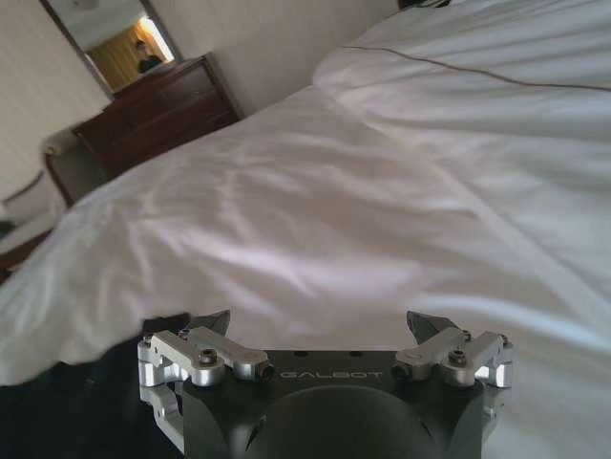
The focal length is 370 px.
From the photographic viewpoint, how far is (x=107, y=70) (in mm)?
3015

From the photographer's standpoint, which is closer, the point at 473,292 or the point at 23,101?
the point at 473,292

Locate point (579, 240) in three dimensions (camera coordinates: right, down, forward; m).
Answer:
(0.197, 0.005, 0.262)

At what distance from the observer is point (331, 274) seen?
0.428 m

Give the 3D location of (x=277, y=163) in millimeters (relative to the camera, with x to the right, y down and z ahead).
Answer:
(-50, -142, 774)

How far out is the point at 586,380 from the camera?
0.229m

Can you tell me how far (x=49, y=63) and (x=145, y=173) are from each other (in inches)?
97.40

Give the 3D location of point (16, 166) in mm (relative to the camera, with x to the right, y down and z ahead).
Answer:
(-2545, -589, 3301)

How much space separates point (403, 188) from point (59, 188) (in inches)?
115.16

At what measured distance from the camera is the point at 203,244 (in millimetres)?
634

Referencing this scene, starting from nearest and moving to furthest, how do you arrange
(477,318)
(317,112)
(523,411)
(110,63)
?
1. (523,411)
2. (477,318)
3. (317,112)
4. (110,63)

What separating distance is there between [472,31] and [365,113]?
23.7cm

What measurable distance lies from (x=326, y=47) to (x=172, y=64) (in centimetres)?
128.7

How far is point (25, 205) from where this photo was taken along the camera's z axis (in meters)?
3.355

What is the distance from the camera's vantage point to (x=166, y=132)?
9.423ft

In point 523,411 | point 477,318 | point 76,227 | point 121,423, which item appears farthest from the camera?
point 76,227

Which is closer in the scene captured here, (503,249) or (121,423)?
(503,249)

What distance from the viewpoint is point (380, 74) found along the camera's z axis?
778 millimetres

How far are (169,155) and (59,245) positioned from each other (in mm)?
505

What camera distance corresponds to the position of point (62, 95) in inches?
121.30

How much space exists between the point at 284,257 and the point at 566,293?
308 mm

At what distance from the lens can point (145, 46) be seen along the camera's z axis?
2978 mm

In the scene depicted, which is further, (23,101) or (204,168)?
(23,101)
